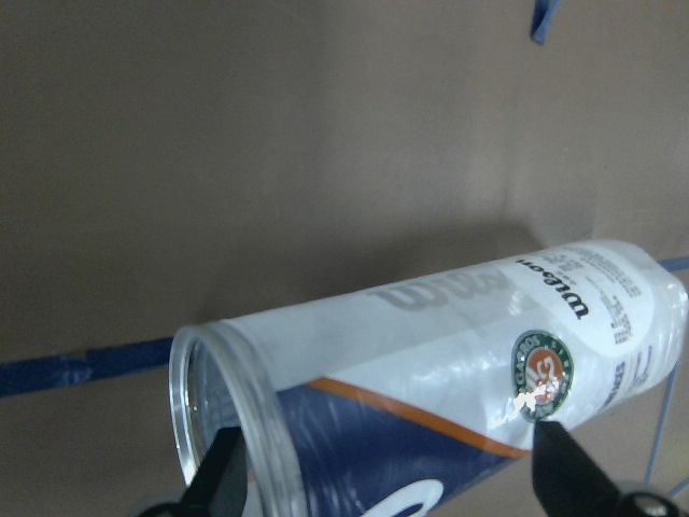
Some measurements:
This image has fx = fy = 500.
Relative to the spot at (510, 149), how far back does the spot at (661, 200) sit (centimetres)? Round it. Leave out the unit. Answer: 10
